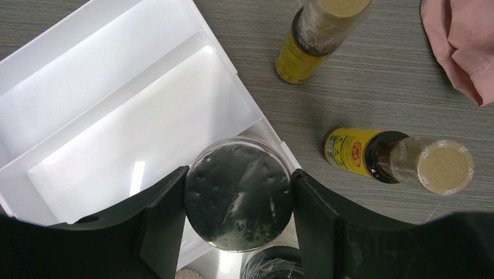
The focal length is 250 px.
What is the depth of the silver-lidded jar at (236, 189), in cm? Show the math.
Real size ~ 5.6 cm
Opposite edges: (226, 139), (249, 250)
Size in pixels = sqrt((249 - 226)**2 + (250 - 139)**2) = 113 px
Depth = focal length * real size / size in pixels = 250 * 5.6 / 113 = 12.4 cm
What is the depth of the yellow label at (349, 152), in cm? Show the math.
Real size ~ 3.5 cm
Opposite edges: (346, 169), (355, 128)
Size in pixels = sqrt((355 - 346)**2 + (169 - 128)**2) = 42 px
Depth = focal length * real size / size in pixels = 250 * 3.5 / 42 = 20.8 cm
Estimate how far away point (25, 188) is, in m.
0.27
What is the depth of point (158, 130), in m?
0.28
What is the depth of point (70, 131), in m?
0.28
